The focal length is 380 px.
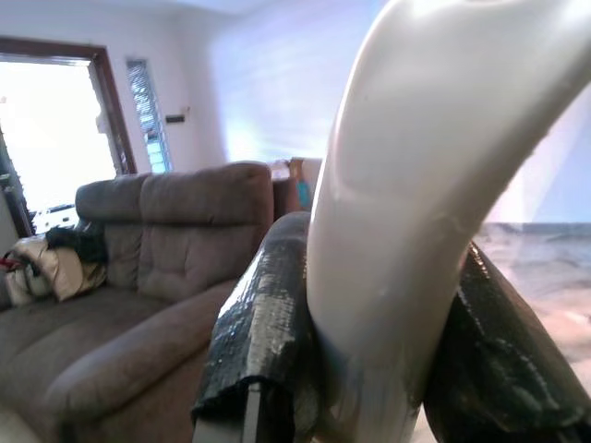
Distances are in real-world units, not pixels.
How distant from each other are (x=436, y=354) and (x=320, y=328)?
19 mm

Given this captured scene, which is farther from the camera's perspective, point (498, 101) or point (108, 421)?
point (108, 421)

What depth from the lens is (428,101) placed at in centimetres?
6.2

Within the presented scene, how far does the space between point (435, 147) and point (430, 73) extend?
0.48 inches

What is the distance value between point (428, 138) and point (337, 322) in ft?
0.111

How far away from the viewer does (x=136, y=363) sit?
0.916 meters

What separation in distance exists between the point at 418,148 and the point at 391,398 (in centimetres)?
4.2

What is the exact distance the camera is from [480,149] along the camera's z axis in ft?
0.201

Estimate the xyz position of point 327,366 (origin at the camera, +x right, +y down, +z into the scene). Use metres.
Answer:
(0.005, 0.024, 0.060)

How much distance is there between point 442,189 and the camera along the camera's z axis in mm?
64

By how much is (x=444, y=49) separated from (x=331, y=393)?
0.059 meters

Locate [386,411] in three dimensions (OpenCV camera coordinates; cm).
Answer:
(1.5, 3.3, 6.3)

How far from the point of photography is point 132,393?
2.907 ft

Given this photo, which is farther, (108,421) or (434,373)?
(108,421)

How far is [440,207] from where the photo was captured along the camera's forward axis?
0.213ft

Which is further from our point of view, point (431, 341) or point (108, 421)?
point (108, 421)

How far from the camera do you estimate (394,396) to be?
0.203 feet

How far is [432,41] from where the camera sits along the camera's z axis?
2.42 inches

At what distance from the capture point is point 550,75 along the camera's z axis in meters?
0.057

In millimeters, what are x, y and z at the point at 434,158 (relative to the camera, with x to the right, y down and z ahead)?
(24, -10, 63)
